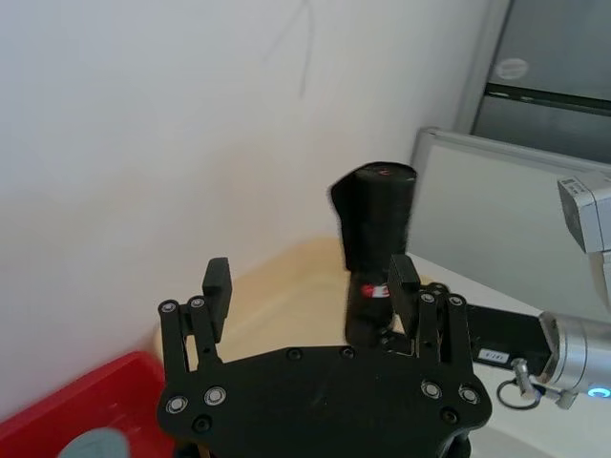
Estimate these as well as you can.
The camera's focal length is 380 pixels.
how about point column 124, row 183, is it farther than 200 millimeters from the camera yes
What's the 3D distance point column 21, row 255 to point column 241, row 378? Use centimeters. 26.9 centimeters
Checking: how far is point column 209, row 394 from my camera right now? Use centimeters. 10.1 centimeters
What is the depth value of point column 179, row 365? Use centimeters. 12.6 centimeters
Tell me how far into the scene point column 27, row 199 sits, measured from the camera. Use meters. 0.274 meters
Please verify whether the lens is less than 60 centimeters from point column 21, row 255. yes
